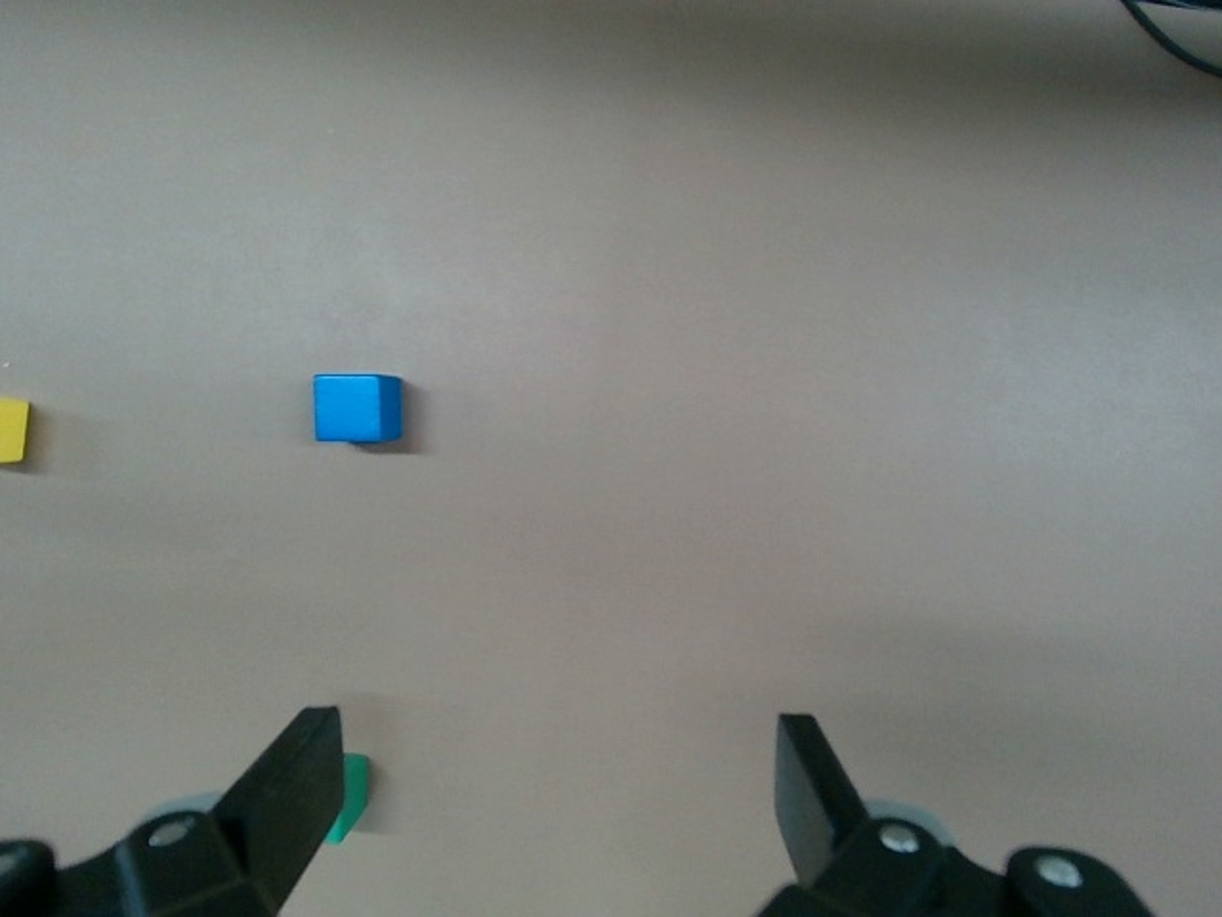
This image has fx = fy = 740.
**will need to grip the blue block at (358,409), how wide is it**
Approx. 0.063 m.

**Camera distance of the blue block at (358,409)?**
Approx. 0.548 m.

**What's the distance from my viewpoint to the yellow cube at (14,411)?**
Approx. 0.594 m.

